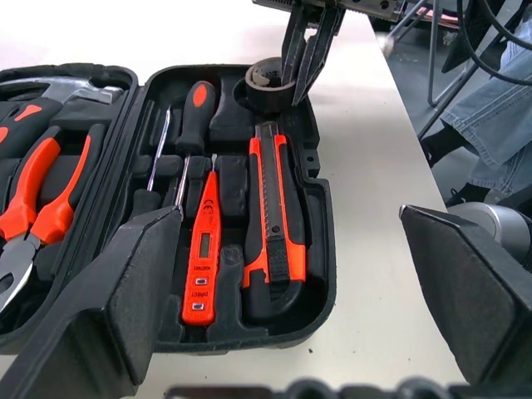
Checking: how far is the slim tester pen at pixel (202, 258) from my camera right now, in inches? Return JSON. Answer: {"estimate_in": 7.6}
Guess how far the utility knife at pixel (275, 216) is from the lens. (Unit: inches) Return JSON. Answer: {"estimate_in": 8.3}
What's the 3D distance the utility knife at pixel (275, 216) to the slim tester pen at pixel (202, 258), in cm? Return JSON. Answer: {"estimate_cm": 5.3}
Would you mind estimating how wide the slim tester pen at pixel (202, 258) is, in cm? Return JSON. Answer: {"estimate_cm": 1.7}
